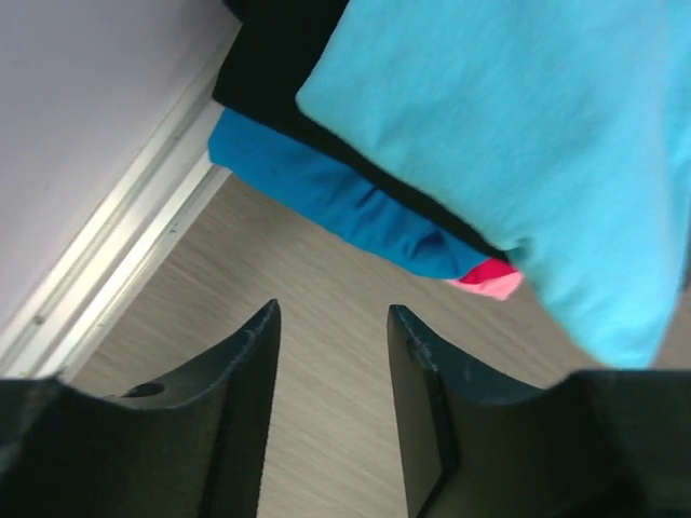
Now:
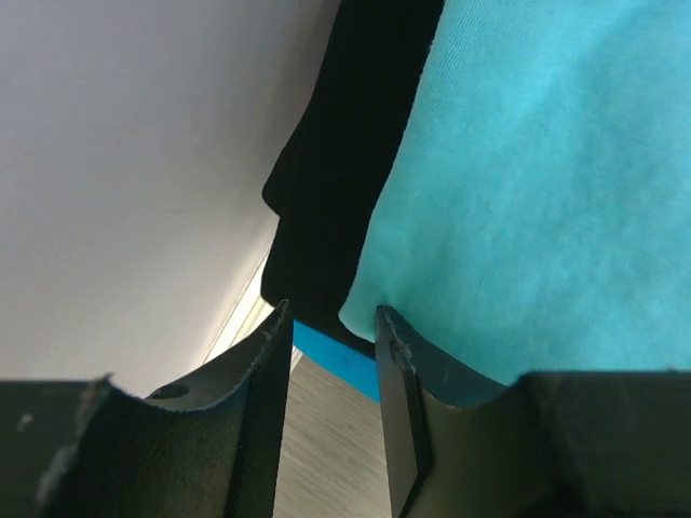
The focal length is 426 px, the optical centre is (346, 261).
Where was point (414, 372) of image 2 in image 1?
on the gripper
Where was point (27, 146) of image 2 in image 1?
out of view
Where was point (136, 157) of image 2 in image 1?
out of view
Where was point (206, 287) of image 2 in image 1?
[131, 106]
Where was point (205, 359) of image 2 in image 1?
[101, 204]
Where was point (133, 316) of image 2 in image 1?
[85, 90]
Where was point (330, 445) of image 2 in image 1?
[239, 274]
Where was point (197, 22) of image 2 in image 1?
out of view
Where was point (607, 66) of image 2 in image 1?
out of view
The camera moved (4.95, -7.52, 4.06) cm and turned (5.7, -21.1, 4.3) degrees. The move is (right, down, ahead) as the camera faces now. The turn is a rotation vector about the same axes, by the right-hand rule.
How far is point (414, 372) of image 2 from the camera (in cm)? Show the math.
In image 1: it moves with the camera, so can't triangulate
Estimated depth ≈ 8.7 cm
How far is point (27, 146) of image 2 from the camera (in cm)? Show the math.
In image 1: out of view, so can't triangulate
Estimated depth ≈ 9.5 cm
